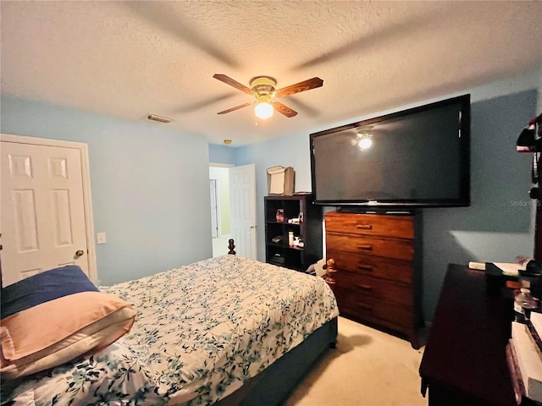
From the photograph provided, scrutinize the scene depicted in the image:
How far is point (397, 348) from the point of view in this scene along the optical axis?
2.10 m

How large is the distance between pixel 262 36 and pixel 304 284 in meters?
1.80

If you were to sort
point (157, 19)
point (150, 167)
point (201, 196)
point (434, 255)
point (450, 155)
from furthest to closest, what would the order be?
point (201, 196) > point (150, 167) > point (434, 255) > point (450, 155) > point (157, 19)

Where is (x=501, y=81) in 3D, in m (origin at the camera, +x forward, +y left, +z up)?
(1.95, -2.01, 1.06)

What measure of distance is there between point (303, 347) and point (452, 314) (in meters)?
1.08

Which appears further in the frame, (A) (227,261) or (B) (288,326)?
(A) (227,261)

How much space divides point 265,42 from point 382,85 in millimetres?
1201

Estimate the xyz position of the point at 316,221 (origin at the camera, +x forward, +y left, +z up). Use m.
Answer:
(3.24, -0.66, -0.26)

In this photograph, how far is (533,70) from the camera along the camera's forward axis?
1.77 meters

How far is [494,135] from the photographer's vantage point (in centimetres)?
202

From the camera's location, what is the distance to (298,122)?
2980 mm

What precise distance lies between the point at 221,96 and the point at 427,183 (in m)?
2.12

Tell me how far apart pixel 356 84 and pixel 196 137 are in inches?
95.3

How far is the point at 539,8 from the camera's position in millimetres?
1154

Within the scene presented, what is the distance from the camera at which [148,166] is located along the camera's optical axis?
2.95 m

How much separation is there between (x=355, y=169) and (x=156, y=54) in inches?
83.1

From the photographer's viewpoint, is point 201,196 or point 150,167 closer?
point 150,167

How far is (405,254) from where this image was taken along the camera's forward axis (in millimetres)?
2141

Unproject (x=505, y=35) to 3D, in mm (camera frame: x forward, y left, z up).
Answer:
(1354, -1418, 1018)

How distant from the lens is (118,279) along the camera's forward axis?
2.65 m

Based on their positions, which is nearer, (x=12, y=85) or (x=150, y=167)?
(x=12, y=85)

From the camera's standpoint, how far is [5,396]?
624 mm

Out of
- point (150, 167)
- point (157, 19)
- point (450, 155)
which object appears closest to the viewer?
point (157, 19)
